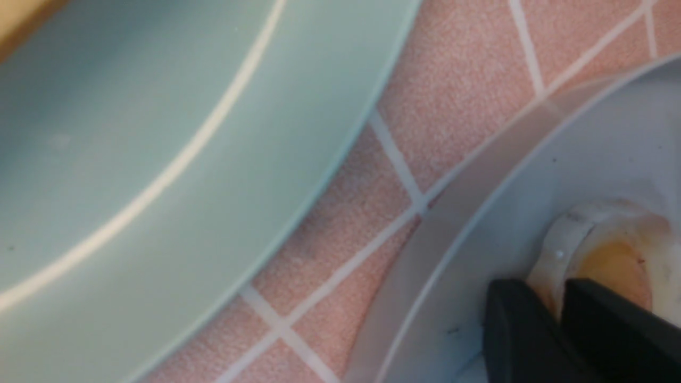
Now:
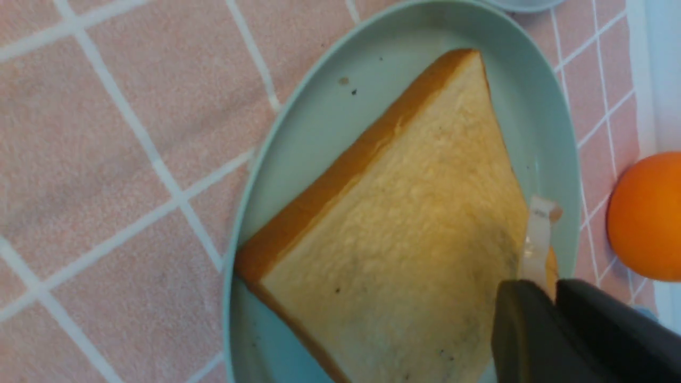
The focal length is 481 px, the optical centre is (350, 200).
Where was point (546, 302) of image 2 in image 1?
on the gripper
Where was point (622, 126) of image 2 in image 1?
out of view
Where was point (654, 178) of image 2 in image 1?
out of view
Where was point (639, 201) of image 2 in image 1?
out of view
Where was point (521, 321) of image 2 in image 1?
on the gripper
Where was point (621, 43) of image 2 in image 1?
out of view
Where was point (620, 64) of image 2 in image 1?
out of view
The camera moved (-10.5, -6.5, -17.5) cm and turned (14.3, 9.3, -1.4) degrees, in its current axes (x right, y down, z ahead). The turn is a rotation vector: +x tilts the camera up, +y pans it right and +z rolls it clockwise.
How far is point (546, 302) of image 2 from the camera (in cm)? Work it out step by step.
In image 1: it moves with the camera, so can't triangulate
Estimated depth ≈ 9.8 cm
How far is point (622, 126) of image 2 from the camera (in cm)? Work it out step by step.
In image 1: out of view, so can't triangulate
Estimated depth ≈ 33.3 cm
